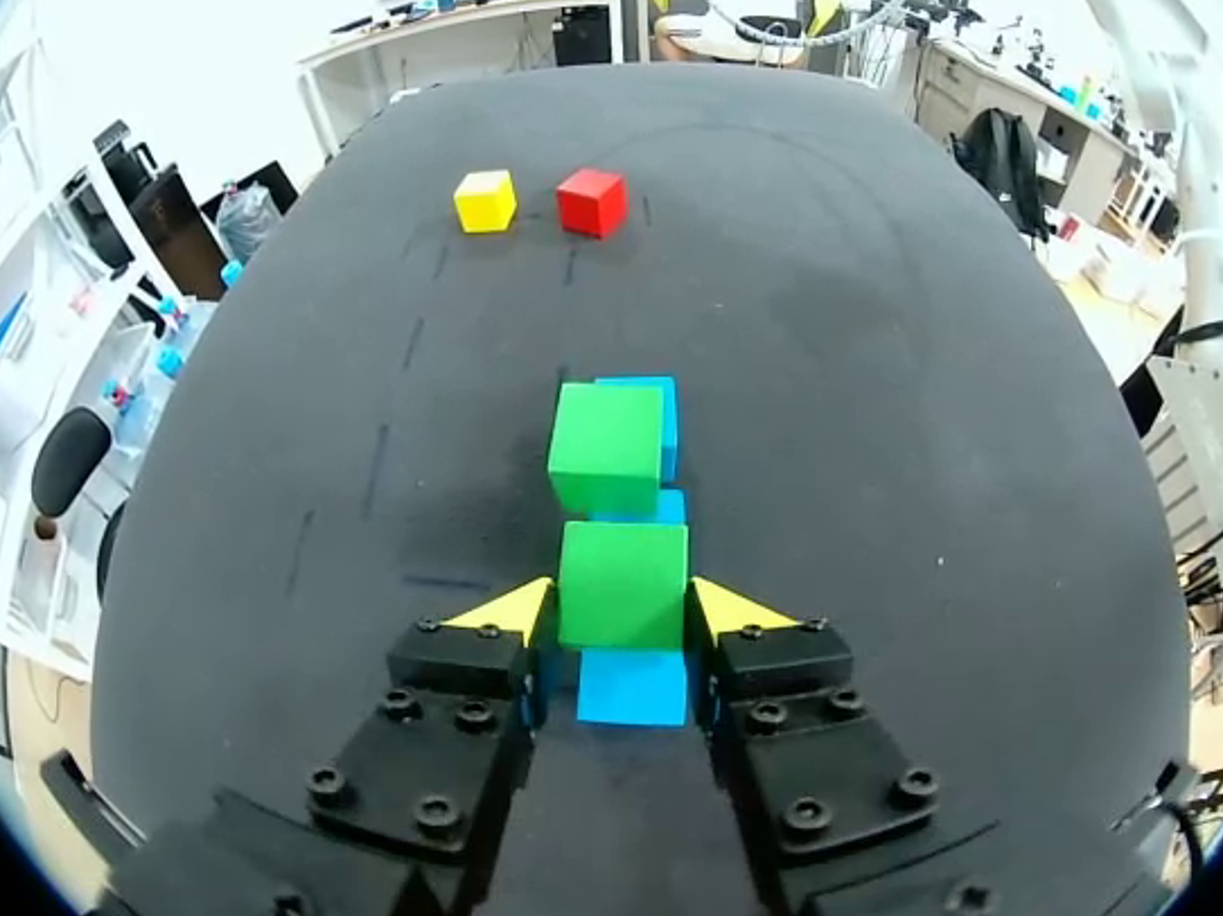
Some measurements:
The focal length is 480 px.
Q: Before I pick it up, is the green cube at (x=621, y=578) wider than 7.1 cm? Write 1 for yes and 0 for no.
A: 0
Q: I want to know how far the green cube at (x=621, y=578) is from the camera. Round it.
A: 4 in
